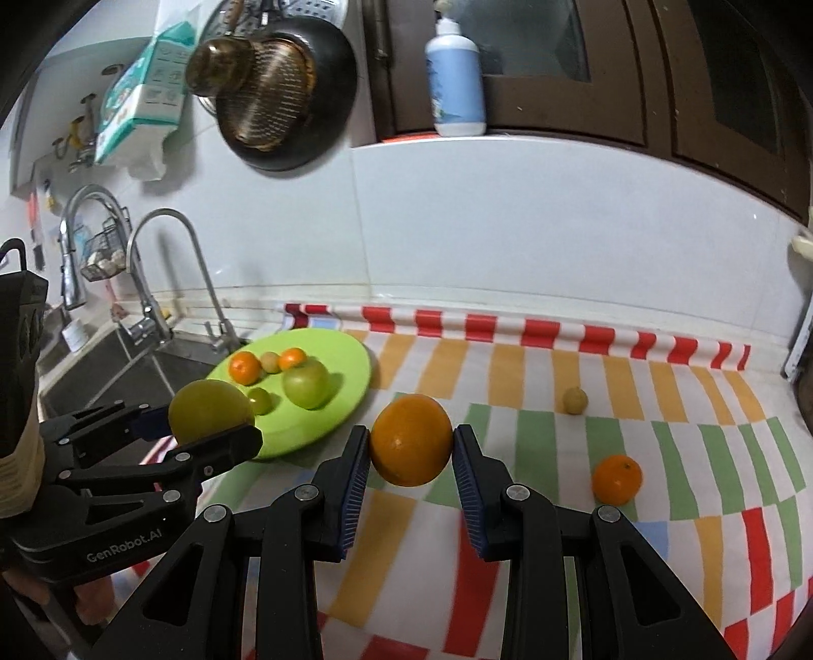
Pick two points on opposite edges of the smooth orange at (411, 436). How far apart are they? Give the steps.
Actual size ≈ 3.7 cm
Edge pixels: (411, 394), (411, 487)
Size in the image = 487 - 394 = 93 px
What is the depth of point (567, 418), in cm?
27.6
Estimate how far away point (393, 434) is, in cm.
11.1
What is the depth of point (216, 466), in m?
0.12
